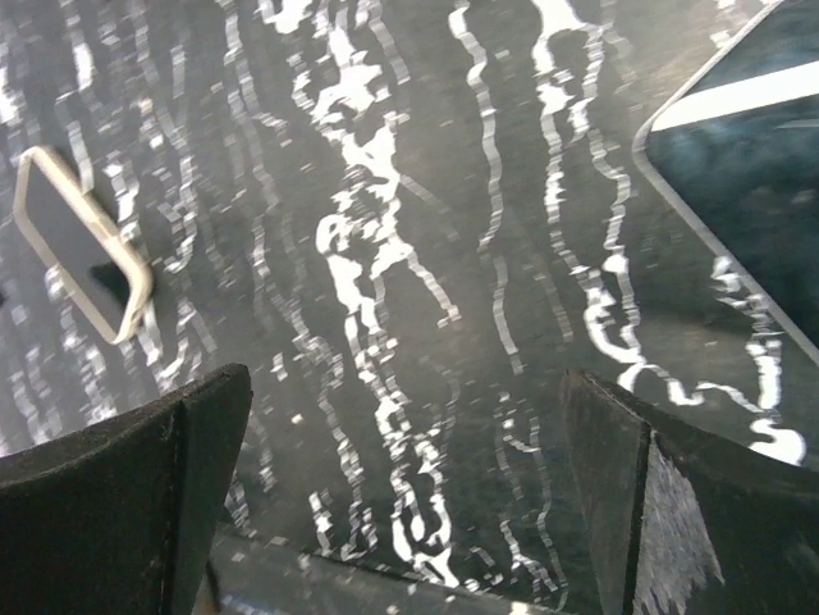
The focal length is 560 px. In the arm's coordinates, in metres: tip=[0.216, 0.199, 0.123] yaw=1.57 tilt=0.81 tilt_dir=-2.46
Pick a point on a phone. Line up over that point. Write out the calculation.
Phone: pixel (67, 229)
Spot straight below the gripper: (553, 295)
Gap right in the picture ≈ -0.375 m
Gap up in the picture ≈ 0.004 m
Picture right, in the arm's axes = (cos(yaw), sin(yaw)) = (cos(1.57), sin(1.57)) = (0.001, 1.000)
Picture up, in the arm's axes = (-sin(yaw), cos(yaw)) = (-1.000, 0.001)
Move = gap right × picture right + gap up × picture up = -0.375 × (0.001, 1.000) + 0.004 × (-1.000, 0.001) = (-0.004, -0.375) m
Goal = tip + move = (0.216, 0.199) + (-0.004, -0.375) = (0.212, -0.176) m
Distance to move = √((-0.004)² + (-0.375)²) = 0.375 m
Lined up before moving (within 0.02 m)? 0.375 ≥ 0.02, so no
